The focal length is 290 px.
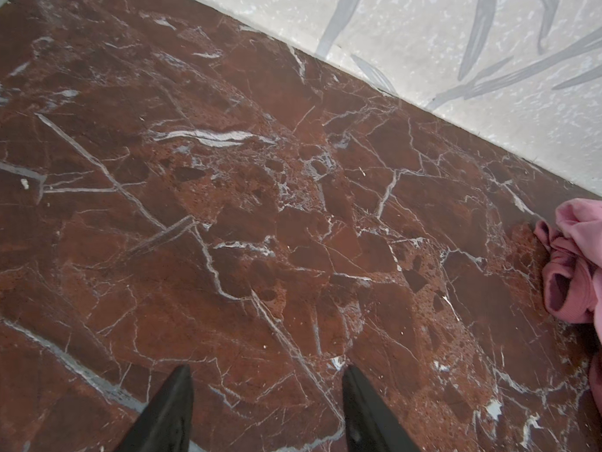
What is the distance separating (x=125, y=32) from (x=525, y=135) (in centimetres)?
62.9

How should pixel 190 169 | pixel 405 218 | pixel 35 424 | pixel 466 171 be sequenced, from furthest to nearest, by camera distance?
1. pixel 466 171
2. pixel 405 218
3. pixel 190 169
4. pixel 35 424

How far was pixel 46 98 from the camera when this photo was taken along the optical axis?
0.749 feet

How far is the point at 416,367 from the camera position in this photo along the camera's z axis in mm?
288

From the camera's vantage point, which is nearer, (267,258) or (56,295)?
(56,295)

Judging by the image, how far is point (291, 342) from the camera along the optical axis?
9.62 inches

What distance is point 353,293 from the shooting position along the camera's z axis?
11.39 inches

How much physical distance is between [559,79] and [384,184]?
0.326 metres

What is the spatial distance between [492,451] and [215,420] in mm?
257

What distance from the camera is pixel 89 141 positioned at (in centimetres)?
23.1

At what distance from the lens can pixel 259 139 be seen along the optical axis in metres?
0.311

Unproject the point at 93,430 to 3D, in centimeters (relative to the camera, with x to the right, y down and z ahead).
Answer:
(-12.8, 11.7, 17.0)

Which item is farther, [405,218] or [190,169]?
[405,218]

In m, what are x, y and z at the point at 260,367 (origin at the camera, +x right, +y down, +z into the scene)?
(-0.033, 0.102, 0.226)

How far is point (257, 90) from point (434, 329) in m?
0.309

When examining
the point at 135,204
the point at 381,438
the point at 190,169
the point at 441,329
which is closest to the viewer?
the point at 381,438

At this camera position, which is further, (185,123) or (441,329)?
(441,329)

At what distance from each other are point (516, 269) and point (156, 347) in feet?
1.421

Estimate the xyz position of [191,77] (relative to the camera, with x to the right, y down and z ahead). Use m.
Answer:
(-0.120, -0.151, 0.303)

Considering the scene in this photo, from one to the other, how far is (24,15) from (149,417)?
36.9 centimetres

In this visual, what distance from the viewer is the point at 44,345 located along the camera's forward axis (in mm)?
173

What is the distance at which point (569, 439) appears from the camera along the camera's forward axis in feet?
1.098

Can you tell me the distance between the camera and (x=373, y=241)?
0.324 metres
